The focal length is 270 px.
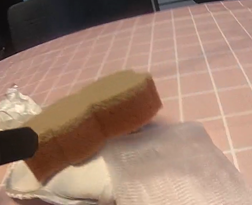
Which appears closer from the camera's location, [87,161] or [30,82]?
[87,161]

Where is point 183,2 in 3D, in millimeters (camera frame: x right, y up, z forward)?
(392, 754, 1879)

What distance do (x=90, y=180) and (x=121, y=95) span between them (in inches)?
2.59

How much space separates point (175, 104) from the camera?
0.888 ft

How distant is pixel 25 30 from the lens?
2.394ft

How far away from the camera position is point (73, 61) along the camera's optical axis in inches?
18.65

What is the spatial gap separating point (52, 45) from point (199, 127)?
0.499 metres

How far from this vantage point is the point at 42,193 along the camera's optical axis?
185 mm

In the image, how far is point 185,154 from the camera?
20.0cm

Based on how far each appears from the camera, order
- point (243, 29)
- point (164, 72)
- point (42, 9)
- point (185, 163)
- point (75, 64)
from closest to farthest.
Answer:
1. point (185, 163)
2. point (164, 72)
3. point (243, 29)
4. point (75, 64)
5. point (42, 9)

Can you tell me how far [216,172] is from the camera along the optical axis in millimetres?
180

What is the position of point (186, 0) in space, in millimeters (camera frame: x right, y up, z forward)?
(416, 772, 1865)

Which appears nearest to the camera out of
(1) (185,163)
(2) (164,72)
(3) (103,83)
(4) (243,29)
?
(1) (185,163)

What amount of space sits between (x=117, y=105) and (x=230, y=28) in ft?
0.980

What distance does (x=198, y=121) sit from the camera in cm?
23.9

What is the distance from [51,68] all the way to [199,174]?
383 millimetres

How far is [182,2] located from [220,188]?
1.924m

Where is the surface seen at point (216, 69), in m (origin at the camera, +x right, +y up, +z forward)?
(0.107, 0.042, 0.311)

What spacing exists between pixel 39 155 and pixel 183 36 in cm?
32.1

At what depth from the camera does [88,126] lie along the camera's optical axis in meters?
0.197

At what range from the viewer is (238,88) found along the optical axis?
266mm

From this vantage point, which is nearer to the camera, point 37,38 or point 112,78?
point 112,78

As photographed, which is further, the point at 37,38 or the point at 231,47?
the point at 37,38
